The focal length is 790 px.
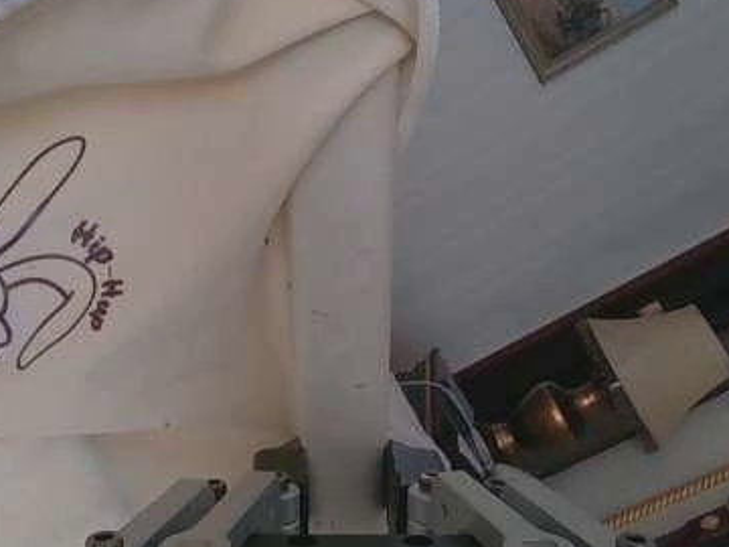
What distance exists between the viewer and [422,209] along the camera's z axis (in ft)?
12.00

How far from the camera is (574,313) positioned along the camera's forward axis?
12.041 ft

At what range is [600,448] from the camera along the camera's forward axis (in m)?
2.59

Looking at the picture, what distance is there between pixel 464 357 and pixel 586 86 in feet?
4.40

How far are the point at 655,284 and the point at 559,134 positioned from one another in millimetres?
775

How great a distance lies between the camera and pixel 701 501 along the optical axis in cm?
214.3

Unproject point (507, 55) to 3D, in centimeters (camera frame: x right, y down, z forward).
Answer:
(60.3, -93.1, 345.1)

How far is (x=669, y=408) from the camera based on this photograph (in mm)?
2277

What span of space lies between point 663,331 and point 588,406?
0.32 m

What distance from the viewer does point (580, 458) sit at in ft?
8.56

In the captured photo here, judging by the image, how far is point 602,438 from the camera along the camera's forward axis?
2.56m

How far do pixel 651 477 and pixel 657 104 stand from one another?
69.68 inches

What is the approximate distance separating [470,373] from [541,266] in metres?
0.59

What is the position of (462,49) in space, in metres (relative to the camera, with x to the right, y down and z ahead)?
(0.415, -0.962, 3.457)

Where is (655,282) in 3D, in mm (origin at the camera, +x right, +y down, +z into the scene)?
(1260, 41, 3558)

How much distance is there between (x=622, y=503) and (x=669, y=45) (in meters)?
2.01

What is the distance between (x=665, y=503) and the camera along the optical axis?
7.243 feet

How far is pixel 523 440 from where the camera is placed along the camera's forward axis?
8.135 ft
